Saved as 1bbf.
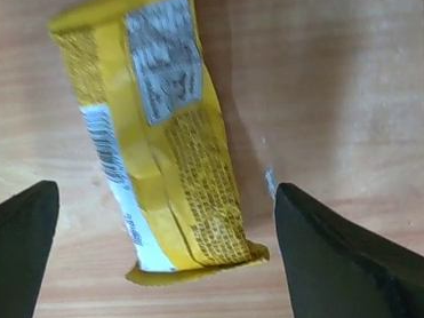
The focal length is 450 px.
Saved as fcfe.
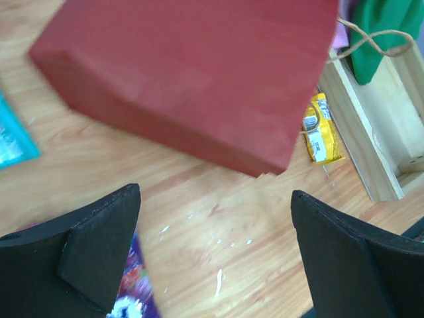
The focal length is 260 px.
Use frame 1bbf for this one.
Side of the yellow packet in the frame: left.
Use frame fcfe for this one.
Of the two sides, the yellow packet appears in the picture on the right.
